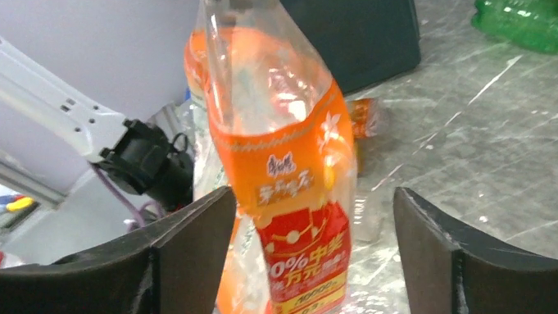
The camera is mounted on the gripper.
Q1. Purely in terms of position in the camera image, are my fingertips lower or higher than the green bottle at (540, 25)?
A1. In the camera image, the fingertips appear lower than the green bottle at (540, 25).

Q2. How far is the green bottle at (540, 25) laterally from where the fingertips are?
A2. 10.2 in right, more or less.

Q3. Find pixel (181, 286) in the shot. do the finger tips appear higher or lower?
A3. In the shot, the finger tips appear higher than pixel (181, 286).

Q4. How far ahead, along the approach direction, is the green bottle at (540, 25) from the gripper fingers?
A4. Approximately 12.0 in.

